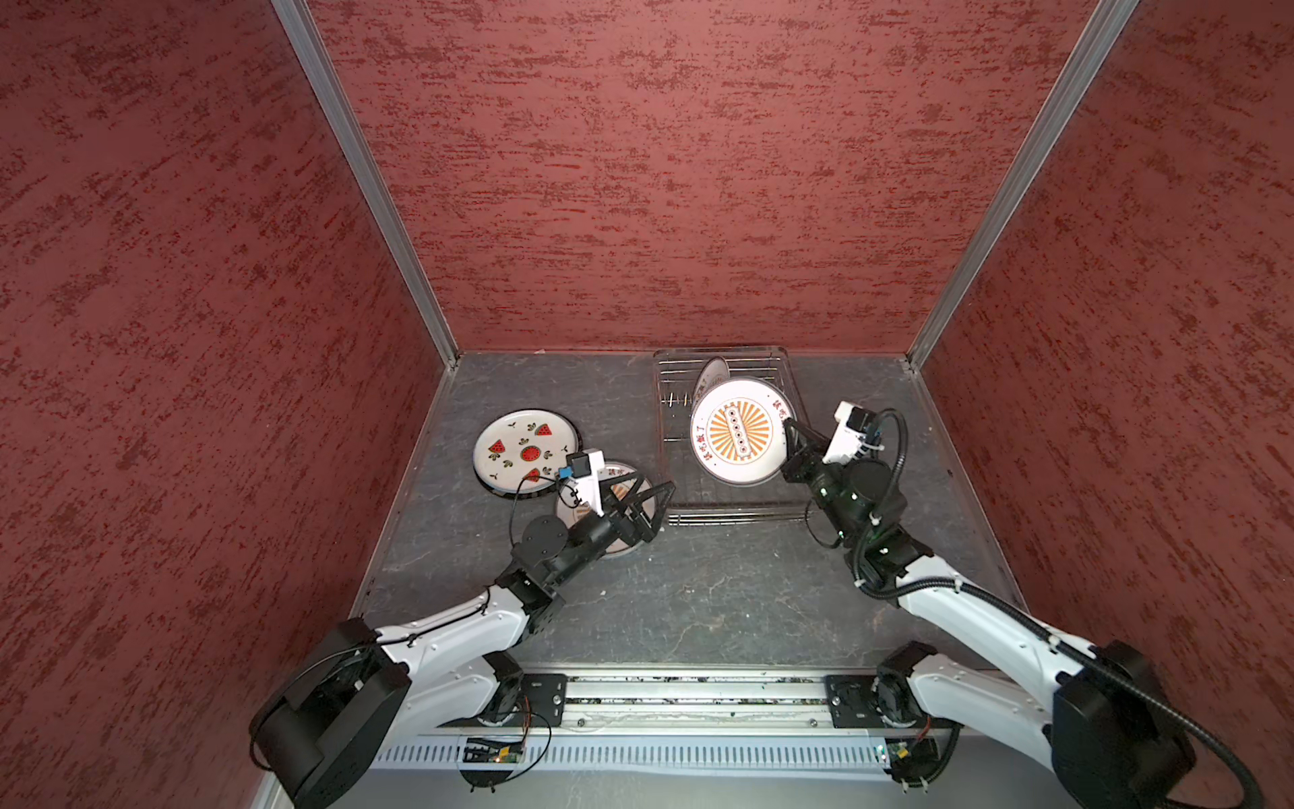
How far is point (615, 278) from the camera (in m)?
1.094
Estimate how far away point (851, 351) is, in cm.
129.0
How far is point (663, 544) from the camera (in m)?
0.925
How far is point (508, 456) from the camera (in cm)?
101.0
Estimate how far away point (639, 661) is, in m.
0.792
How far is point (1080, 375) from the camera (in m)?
0.798
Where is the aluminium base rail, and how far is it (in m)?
(598, 703), 0.765 m
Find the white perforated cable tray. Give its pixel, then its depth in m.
(722, 754), 0.711 m
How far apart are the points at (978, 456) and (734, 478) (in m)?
0.620
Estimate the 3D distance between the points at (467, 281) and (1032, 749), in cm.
120.6
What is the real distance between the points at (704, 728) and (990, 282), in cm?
101.4
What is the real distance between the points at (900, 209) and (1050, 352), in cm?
38.3
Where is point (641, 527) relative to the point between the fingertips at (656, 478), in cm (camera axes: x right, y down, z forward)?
-1.9, 5.4, -8.5
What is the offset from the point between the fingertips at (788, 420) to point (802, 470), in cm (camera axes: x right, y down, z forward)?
0.0, 6.9, -7.8
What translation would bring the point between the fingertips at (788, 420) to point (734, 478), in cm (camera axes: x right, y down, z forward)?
-8.6, 9.6, 1.5
